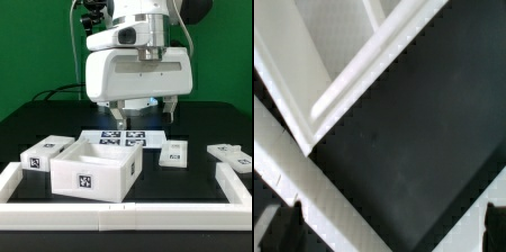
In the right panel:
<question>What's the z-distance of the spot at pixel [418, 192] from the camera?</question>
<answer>0.217m</answer>
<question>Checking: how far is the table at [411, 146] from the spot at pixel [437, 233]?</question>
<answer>0.083m</answer>
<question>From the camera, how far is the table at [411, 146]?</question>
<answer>0.200m</answer>
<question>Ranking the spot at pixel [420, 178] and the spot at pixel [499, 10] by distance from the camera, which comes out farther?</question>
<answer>The spot at pixel [420, 178]</answer>
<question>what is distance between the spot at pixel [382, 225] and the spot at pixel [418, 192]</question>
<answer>0.055m</answer>
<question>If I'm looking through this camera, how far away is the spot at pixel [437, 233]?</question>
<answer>0.233m</answer>
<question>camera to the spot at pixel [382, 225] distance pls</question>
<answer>0.235m</answer>
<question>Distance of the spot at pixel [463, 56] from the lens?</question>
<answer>0.170m</answer>
